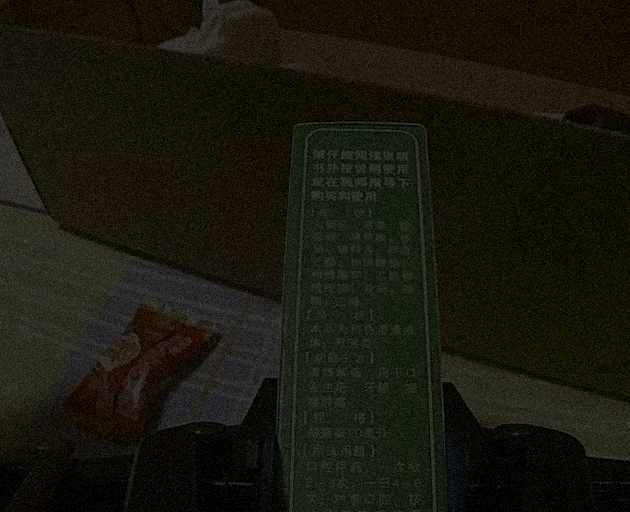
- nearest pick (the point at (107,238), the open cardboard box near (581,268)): The open cardboard box near (581,268).
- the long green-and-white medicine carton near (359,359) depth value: 11.9 centimetres.
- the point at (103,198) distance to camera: 32.6 centimetres.
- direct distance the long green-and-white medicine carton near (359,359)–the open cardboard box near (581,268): 13.3 centimetres.
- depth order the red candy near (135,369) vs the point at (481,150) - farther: The red candy near (135,369).
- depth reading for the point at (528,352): 27.1 centimetres.
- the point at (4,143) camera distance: 43.1 centimetres.
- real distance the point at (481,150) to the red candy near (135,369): 16.7 centimetres.
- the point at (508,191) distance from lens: 21.3 centimetres.
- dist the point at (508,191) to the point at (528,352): 8.6 centimetres.
